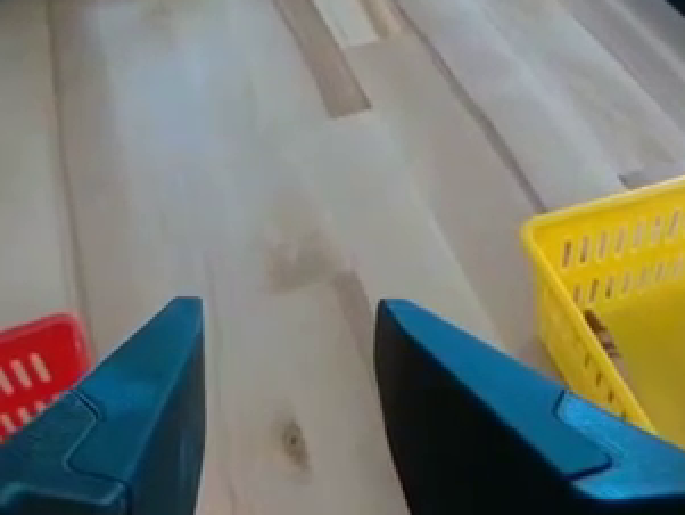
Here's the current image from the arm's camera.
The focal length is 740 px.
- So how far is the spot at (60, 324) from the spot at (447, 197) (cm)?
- 18.7 cm.
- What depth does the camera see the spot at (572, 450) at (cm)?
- 6.9 cm.
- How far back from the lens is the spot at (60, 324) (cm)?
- 24.6 cm.
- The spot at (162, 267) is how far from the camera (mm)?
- 332 mm.
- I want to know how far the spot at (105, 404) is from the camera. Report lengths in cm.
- 7.0 cm.
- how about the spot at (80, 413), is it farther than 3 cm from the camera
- Yes.
